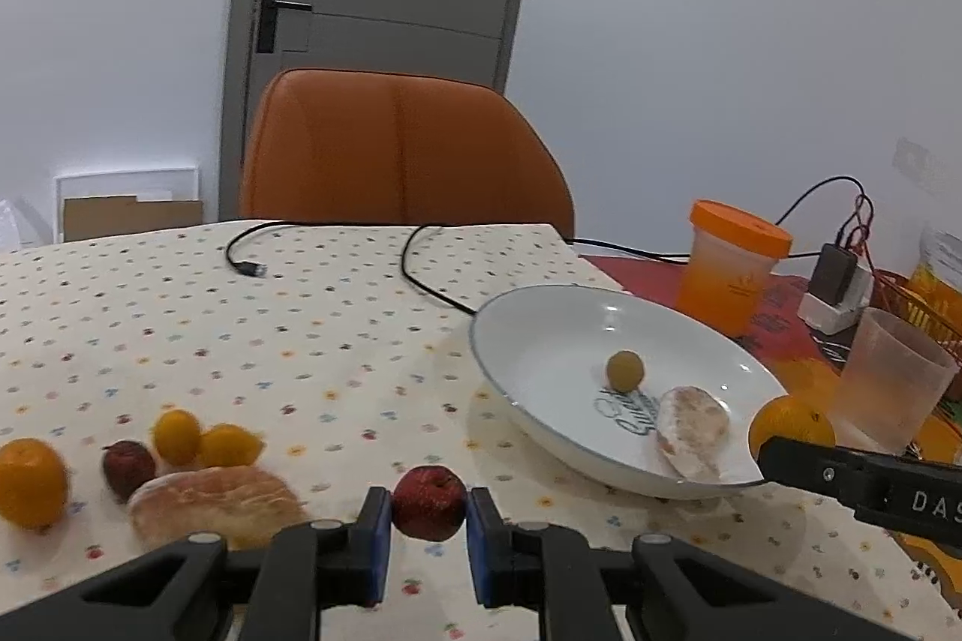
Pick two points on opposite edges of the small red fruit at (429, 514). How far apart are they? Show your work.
Physical size: about 2.1 cm
Edge pixels: (429, 465), (429, 541)
Size in the image = 541 - 465 = 76 px
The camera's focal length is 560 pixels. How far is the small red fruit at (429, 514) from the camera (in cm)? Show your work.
Depth = focal length * physical size / size in the image = 560 * 2.1 / 76 = 15.5 cm
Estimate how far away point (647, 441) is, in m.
0.296
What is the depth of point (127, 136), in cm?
135.3
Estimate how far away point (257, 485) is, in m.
0.211
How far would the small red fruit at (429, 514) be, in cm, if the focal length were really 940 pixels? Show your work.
Depth = focal length * physical size / size in the image = 940 * 2.1 / 76 = 26.0 cm
